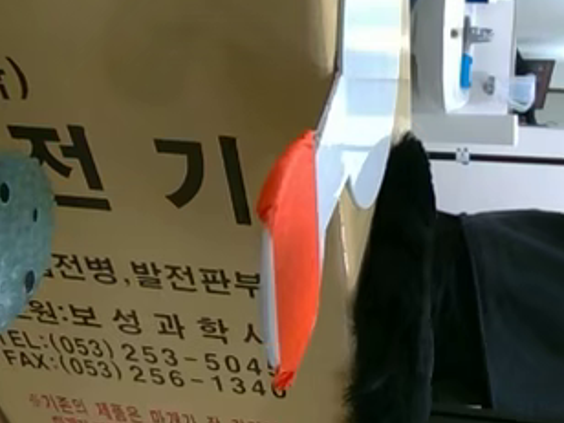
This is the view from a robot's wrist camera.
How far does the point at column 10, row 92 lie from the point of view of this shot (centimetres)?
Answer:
Approximately 13.1 centimetres.
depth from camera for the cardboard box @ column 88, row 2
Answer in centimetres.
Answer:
Somewhere near 11.4 centimetres.
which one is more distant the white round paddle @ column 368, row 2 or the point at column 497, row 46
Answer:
It's the point at column 497, row 46.
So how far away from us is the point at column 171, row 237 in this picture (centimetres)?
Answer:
Looks like 14.5 centimetres.
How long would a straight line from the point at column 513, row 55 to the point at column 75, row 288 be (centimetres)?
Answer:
roughly 260.8 centimetres
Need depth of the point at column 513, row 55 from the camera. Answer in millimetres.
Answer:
It's roughly 2540 millimetres from the lens.
